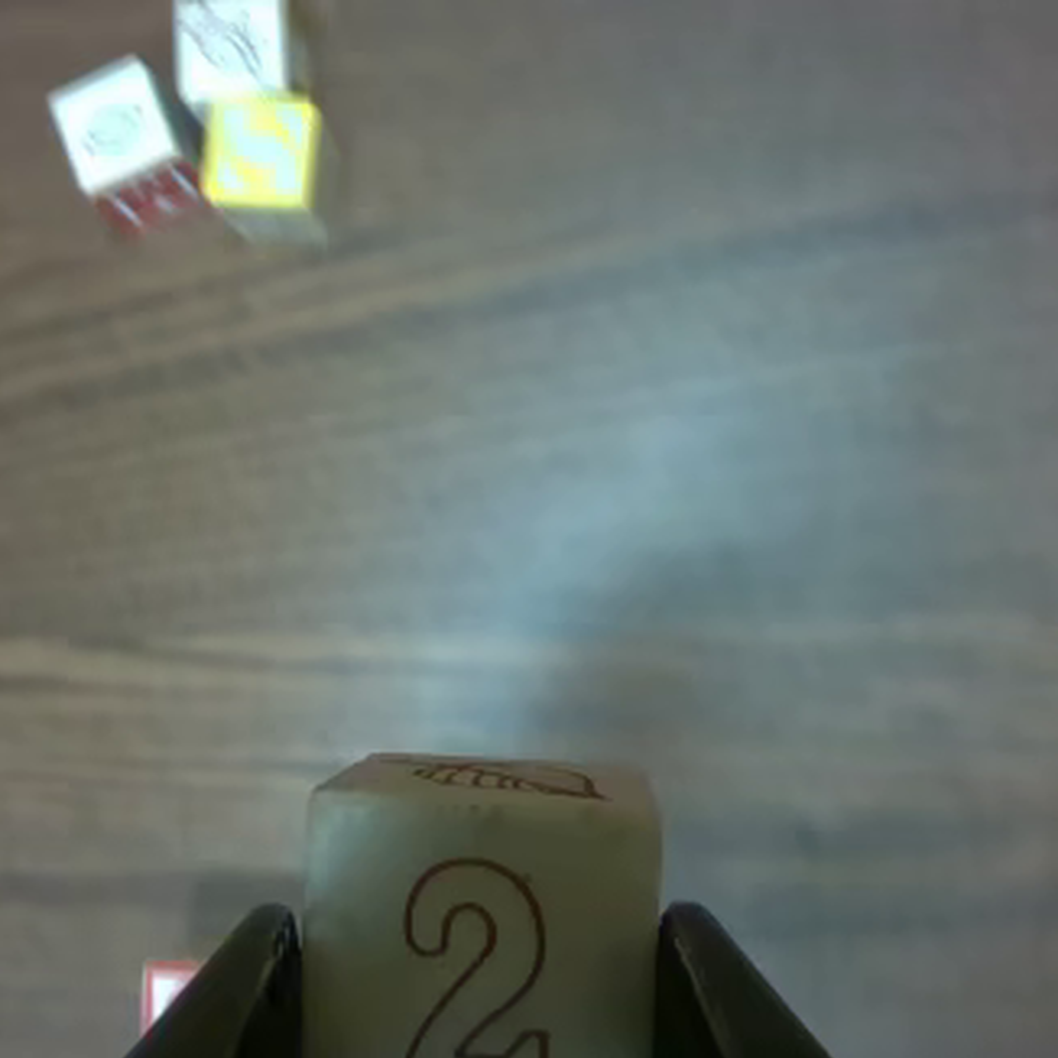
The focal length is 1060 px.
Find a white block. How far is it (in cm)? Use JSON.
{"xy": [219, 76], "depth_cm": 29.1}
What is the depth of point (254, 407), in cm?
31.8
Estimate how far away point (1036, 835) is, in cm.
28.5
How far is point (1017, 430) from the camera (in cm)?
28.8
